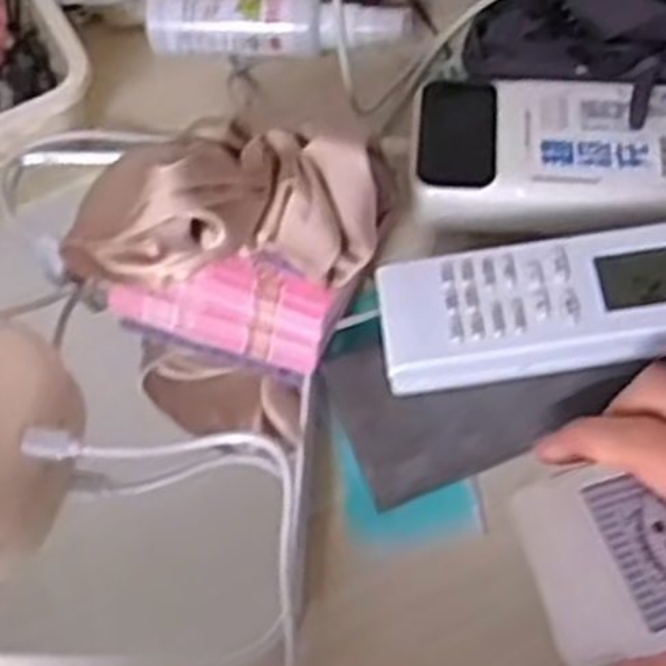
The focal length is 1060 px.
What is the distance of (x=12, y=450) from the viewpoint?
1.224 ft

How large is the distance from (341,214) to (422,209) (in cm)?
7.2

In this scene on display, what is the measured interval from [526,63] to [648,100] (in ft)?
0.188

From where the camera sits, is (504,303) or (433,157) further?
(433,157)

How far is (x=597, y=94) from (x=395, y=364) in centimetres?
16.3

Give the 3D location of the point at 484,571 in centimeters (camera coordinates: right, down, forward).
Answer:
(5.6, 8.8, 39.3)

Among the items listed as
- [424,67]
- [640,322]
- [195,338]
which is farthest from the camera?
[424,67]

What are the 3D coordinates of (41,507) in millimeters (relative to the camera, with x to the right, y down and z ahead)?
(-102, 61, 392)

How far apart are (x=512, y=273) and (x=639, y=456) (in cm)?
8.7

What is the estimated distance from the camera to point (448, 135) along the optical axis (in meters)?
0.431

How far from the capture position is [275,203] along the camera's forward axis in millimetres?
354

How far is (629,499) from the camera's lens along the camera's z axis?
31.6cm

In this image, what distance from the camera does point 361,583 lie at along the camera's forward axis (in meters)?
0.398

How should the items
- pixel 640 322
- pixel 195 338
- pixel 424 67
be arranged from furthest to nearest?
pixel 424 67 → pixel 195 338 → pixel 640 322

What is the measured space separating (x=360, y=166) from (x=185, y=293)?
0.304ft

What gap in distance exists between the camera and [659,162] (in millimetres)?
416

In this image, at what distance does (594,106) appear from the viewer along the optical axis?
436 mm

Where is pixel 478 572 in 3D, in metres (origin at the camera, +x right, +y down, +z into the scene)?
(0.054, 0.089, 0.393)

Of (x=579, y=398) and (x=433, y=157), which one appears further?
(x=433, y=157)

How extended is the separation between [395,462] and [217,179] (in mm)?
117

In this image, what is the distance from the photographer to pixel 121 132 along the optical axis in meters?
0.486

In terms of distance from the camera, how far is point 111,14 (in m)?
0.518

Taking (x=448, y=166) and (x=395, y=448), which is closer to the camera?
(x=395, y=448)
